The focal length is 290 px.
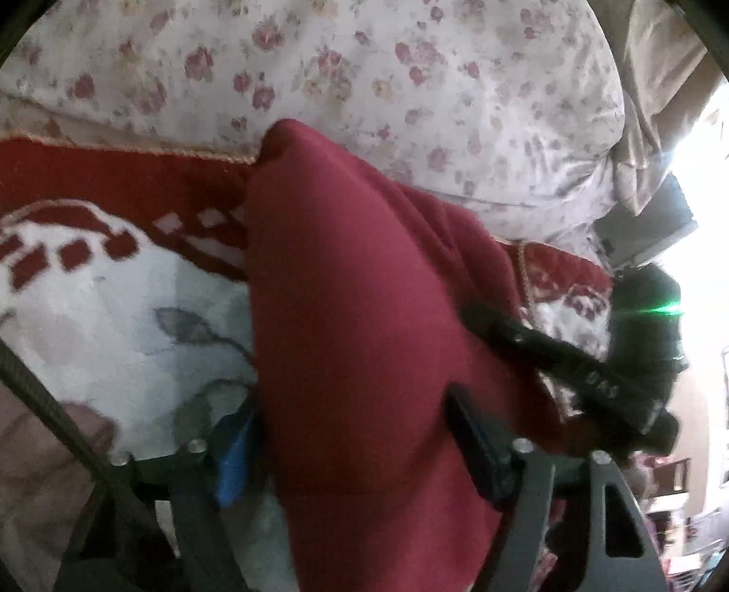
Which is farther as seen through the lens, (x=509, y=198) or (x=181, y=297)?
(x=509, y=198)

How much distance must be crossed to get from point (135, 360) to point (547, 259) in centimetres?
54.5

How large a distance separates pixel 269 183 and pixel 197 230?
6.1 centimetres

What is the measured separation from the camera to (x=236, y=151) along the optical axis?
21.5 cm

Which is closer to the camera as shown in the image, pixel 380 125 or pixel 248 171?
pixel 248 171

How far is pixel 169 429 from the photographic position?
90mm

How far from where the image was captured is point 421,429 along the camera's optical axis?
91 millimetres

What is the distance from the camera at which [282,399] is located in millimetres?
92

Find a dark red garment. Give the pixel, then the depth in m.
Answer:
[354, 333], 0.095 m

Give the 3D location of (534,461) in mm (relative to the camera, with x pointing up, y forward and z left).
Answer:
(-47, 63, -49)

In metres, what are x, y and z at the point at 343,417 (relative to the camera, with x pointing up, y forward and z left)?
(-0.037, 0.083, 0.006)

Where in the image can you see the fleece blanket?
(104, 315)

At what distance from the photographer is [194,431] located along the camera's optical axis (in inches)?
3.76

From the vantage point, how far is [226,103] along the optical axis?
0.592ft

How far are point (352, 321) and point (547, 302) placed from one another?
42.5 centimetres

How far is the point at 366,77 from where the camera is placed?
212 millimetres

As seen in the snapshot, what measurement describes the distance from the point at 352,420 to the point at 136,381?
0.309 feet

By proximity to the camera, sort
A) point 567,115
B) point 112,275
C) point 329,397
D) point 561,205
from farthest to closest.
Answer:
point 561,205
point 567,115
point 112,275
point 329,397

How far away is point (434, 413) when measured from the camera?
0.323 feet
